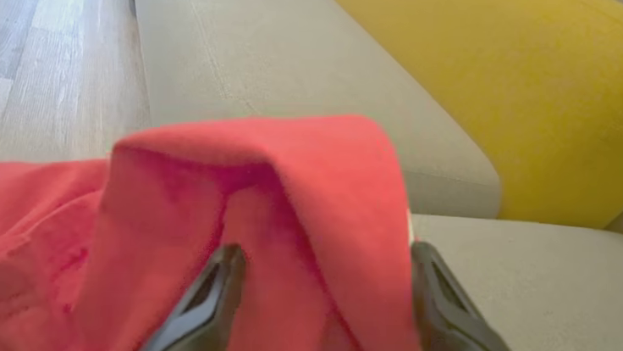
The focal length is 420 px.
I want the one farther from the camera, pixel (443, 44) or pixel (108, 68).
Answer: pixel (108, 68)
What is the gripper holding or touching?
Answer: A piece of red cloth is between the gripper's fingers.
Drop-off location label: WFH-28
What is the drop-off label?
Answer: The drop-off label is WFH-28.
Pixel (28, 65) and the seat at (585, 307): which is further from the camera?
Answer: pixel (28, 65)
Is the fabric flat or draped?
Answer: The fabric is draped and folded over rather than lying flat.
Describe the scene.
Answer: A red cloth fills the lower part of the view, in front of a light greyish-beige padded surface that looks like a sofa. A yellow cushioned part is at the upper right, and a pale wood-look floor shows at the upper left. Two dark gripper fingers reach in from the bottom edge.
